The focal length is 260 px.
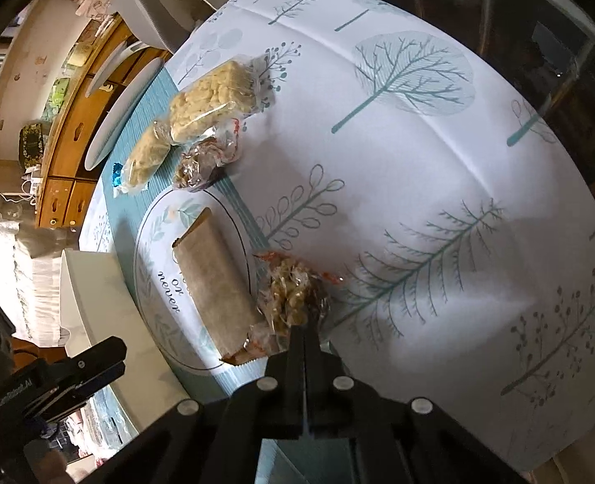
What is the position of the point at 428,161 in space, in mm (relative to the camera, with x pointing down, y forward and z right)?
(-59, 158, 92)

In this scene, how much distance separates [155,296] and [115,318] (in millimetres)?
67

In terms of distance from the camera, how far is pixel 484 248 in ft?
0.460

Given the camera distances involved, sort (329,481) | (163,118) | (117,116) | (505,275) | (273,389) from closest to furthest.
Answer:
(273,389)
(505,275)
(329,481)
(163,118)
(117,116)

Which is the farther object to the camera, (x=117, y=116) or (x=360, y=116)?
(x=117, y=116)

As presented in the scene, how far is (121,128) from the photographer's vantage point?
0.334 meters

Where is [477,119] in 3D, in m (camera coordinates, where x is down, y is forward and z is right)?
(-0.095, 0.139, 0.132)

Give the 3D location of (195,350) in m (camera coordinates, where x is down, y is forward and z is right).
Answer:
(0.119, 0.250, -0.116)

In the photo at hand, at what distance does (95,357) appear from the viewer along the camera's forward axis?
13.6cm

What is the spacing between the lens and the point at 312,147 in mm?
197

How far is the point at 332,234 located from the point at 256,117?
0.135 m

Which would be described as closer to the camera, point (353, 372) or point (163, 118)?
point (353, 372)

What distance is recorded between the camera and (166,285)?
271 mm

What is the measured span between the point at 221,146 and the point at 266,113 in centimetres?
5.3

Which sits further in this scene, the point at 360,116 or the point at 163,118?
the point at 163,118

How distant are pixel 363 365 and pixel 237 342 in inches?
4.09

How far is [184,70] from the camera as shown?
0.913 feet

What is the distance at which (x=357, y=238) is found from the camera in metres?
0.181

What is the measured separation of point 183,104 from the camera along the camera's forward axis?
0.223 meters

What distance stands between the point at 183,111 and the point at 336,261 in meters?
0.210

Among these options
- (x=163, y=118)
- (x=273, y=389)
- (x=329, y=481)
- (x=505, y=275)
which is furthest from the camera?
(x=163, y=118)

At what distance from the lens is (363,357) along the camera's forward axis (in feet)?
0.572

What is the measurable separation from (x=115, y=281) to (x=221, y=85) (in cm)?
29.6
